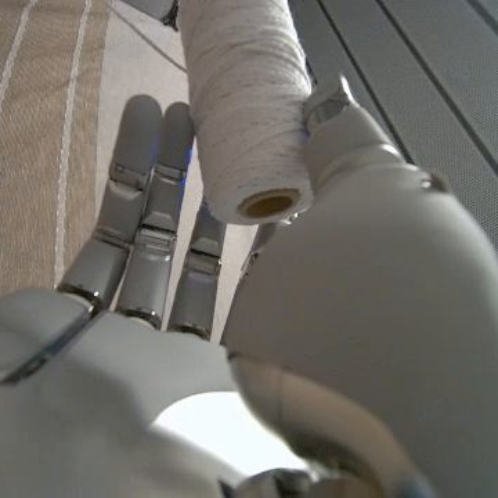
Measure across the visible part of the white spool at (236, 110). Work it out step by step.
Actual size ≈ 4.2 cm
Opposite edges: (191, 116), (304, 101)
Apparent size = √((304 - 191)² + (116 - 101)²) = 114 px
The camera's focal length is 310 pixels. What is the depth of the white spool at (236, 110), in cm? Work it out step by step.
Depth = focal length × actual size / apparent size = 310 × 4.2 / 114 = 11.4 cm
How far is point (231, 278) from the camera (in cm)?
58.5
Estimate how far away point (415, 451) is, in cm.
4.8
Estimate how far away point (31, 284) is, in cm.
41.8
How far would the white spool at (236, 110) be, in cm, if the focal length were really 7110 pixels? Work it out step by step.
Depth = focal length × actual size / apparent size = 7110 × 4.2 / 114 = 261.9 cm
